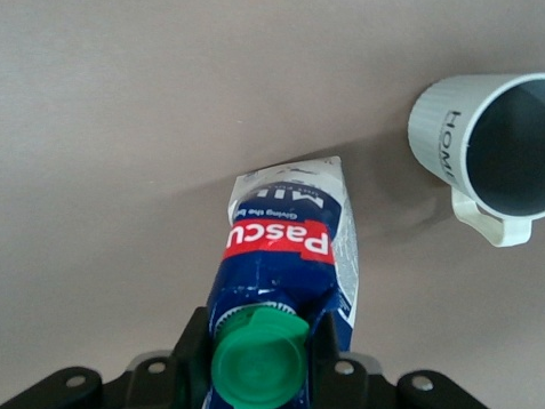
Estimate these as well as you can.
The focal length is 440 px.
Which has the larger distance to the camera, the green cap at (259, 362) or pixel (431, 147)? Pixel (431, 147).
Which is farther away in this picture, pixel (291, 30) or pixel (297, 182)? Pixel (291, 30).
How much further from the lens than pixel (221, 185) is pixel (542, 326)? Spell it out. Five centimetres.
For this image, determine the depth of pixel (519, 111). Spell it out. Twenty-nine centimetres.
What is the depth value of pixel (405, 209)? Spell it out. Thirty-four centimetres.
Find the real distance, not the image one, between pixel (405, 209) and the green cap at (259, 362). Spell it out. Twenty-four centimetres.
